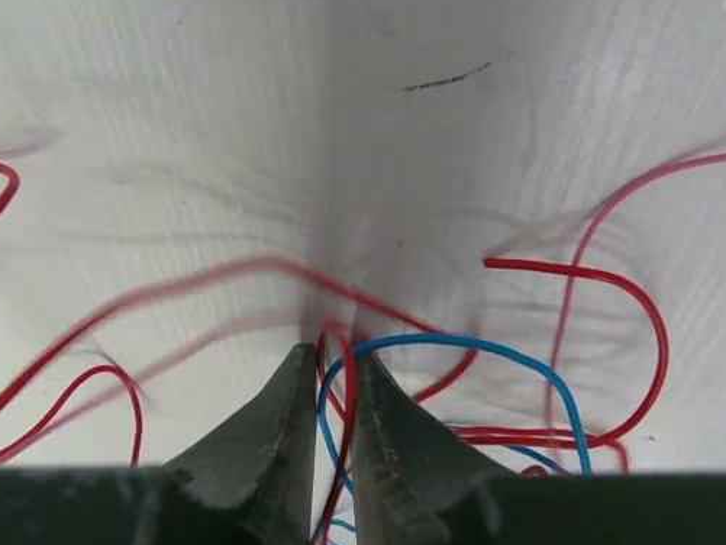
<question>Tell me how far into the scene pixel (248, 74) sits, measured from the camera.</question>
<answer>10.3 centimeters</answer>
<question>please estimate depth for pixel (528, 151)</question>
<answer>10.7 centimeters</answer>
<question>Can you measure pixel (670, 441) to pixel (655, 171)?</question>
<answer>8.7 centimeters</answer>
